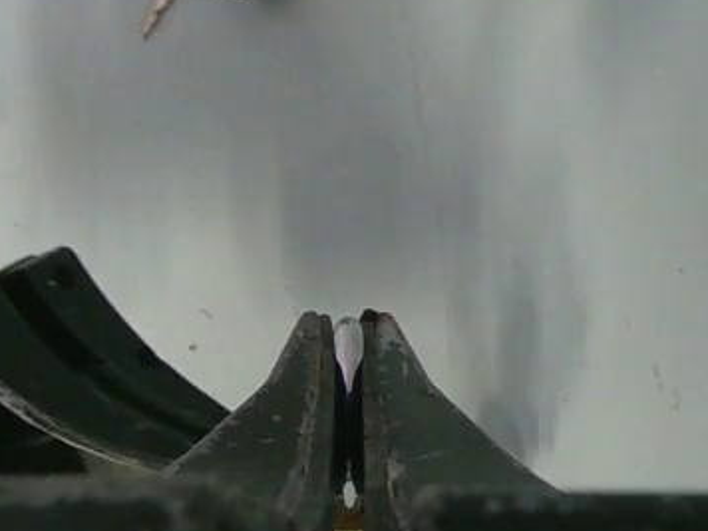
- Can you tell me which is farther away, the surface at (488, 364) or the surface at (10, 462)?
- The surface at (488, 364)
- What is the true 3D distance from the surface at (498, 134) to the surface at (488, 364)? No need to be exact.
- 7 centimetres
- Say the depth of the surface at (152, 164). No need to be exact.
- 38 centimetres
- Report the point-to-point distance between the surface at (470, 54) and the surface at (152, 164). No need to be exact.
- 17 centimetres
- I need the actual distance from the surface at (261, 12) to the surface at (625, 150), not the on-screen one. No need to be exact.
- 16 centimetres
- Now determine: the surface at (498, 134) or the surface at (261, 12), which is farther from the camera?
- The surface at (261, 12)
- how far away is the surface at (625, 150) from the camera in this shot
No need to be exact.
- 24 centimetres
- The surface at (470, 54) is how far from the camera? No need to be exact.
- 27 centimetres
